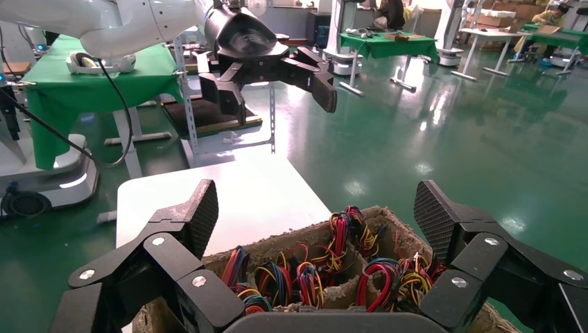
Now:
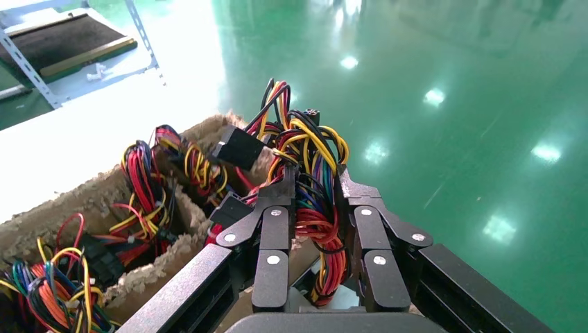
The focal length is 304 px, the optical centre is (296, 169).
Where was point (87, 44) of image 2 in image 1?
[228, 116]
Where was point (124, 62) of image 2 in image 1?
[250, 134]
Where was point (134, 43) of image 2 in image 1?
[260, 121]
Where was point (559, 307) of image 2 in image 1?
out of view
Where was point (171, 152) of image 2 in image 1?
[352, 223]
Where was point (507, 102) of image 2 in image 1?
out of view
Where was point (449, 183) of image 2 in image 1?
hidden
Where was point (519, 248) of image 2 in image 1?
out of view
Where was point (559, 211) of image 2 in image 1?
out of view
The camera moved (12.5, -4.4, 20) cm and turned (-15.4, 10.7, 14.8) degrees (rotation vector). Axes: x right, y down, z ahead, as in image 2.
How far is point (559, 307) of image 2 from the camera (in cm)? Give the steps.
In image 1: out of view, so can't triangulate
Estimated depth: about 109.7 cm
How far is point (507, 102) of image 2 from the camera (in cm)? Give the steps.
In image 1: out of view, so can't triangulate
Estimated depth: about 182.4 cm
